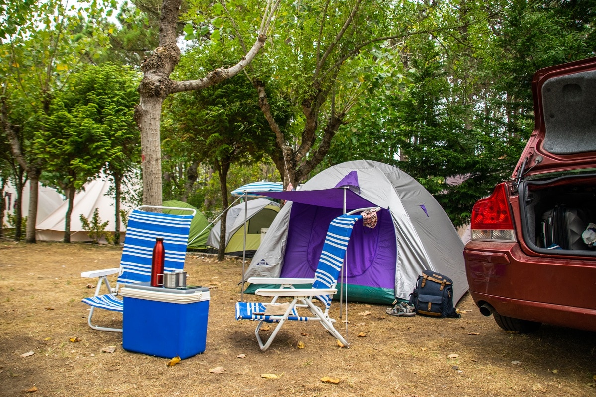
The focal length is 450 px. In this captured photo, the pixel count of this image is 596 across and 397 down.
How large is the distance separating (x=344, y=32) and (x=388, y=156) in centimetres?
272

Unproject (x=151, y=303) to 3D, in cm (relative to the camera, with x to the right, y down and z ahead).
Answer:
(-114, 82, 347)

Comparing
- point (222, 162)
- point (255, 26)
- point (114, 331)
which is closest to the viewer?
point (114, 331)

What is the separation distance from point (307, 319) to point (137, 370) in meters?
1.42

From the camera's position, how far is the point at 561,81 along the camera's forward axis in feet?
10.9

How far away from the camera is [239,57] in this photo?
8992 mm

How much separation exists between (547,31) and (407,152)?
9.44 feet

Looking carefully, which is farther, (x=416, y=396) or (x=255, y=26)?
(x=255, y=26)

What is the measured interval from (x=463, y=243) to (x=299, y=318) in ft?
13.7

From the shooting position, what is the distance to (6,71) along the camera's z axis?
11.9m

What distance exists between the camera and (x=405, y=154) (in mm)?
8438

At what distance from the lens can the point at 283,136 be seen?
30.2ft

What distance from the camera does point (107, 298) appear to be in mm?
4051

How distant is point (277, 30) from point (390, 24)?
2.10 meters

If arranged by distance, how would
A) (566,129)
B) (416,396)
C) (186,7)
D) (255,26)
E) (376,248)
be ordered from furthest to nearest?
1. (186,7)
2. (255,26)
3. (376,248)
4. (566,129)
5. (416,396)

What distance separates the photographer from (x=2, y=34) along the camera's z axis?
623 cm

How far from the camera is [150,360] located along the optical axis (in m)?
3.44

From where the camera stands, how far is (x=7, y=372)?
303 centimetres

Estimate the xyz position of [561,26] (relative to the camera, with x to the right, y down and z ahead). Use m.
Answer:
(4.14, -2.71, 7.00)

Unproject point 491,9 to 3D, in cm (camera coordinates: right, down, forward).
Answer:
(385, -378, 889)

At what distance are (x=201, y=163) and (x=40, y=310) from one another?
24.2 ft

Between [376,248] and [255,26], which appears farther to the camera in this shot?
[255,26]
